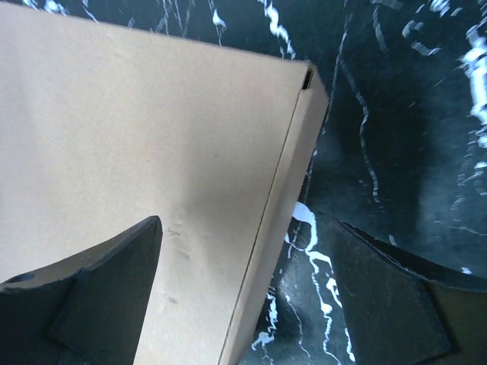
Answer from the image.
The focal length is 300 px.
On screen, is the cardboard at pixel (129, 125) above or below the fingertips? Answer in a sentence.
In the image, the cardboard at pixel (129, 125) is above the fingertips.

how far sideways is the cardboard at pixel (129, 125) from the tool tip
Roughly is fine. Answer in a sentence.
It's 6 cm to the left.

